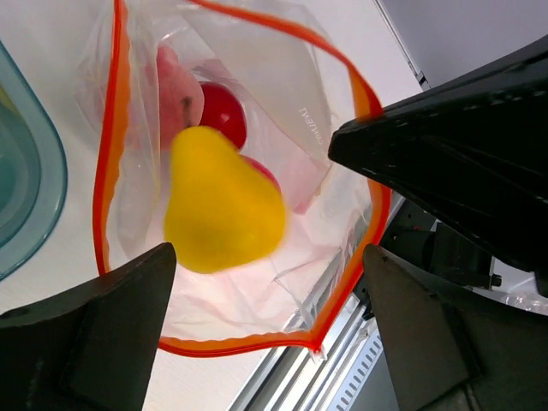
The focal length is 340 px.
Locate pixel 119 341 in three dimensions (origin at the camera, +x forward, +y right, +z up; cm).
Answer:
(9.4, -4.4, -3.8)

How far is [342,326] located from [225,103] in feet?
1.088

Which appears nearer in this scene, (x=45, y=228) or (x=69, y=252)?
(x=45, y=228)

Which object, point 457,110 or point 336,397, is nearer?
point 457,110

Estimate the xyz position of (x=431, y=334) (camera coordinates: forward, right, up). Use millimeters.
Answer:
(87, 41, -33)

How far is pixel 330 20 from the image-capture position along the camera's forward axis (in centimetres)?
43.9

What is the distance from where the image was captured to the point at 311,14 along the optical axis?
0.422 metres

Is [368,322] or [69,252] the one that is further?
[368,322]

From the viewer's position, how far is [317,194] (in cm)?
42.5

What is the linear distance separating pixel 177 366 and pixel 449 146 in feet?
1.094

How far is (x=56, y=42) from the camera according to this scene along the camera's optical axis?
0.282m

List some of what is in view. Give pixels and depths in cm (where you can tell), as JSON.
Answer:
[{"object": "zipper", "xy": [110, 171]}, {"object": "red apple", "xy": [224, 114], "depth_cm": 28.2}, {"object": "pinkish peach", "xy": [176, 89]}, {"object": "blurred yellow lemon", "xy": [224, 201]}]

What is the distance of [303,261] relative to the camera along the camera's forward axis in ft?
1.377

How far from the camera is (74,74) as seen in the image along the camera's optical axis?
29.0cm

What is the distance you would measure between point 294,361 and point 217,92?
32.8cm

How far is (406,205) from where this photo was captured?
19.78 inches

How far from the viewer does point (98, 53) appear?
299mm

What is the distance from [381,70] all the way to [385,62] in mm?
16
